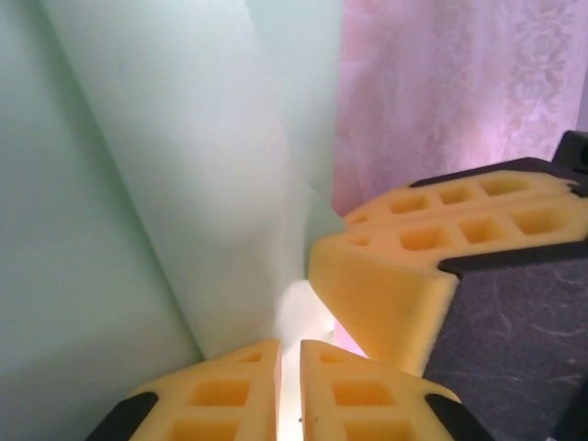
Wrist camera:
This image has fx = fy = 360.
### How far is the spot at pixel (209, 202) located from the paper seen at (184, 165)? A rough figure will do.
10 millimetres

### Is the paper seen at (184, 165) less than 100 millimetres from the camera?
yep

### depth check: the spot at pixel (584, 137) beyond the spot at pixel (209, 202)?
yep

### How far are the spot at pixel (584, 137) and the spot at pixel (27, 142) from each other? A rough figure will do.
141 millimetres

### Which of the spot at pixel (27, 142) and the spot at pixel (545, 118) is the camera farther from?
the spot at pixel (545, 118)

### Tell me the distance from the viewpoint to the spot at pixel (277, 200). A rough figure will do.
88 millimetres

### Where along the depth axis is the spot at pixel (232, 104), counting from the camera? A rough figure will do.
73 millimetres

